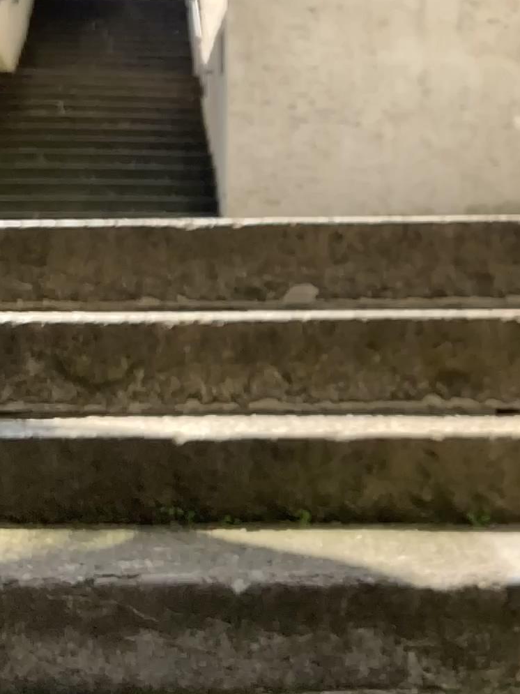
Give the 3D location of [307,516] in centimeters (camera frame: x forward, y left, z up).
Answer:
(180, -8, -27)

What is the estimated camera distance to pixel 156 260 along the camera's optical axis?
234 centimetres

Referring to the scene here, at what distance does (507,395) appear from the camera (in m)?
2.03

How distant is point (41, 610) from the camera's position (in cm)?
153

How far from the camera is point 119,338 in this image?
2096 mm

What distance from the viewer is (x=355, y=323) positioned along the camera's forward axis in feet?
6.77

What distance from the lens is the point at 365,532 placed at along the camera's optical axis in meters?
1.73

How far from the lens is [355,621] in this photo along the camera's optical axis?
1511 millimetres

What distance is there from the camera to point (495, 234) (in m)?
2.26

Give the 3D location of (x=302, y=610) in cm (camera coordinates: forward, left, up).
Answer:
(152, -6, -35)

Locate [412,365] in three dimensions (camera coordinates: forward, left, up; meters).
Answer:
(2.05, -0.28, -0.03)

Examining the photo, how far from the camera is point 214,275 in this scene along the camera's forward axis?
2.33 meters

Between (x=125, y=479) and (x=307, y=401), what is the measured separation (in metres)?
0.39
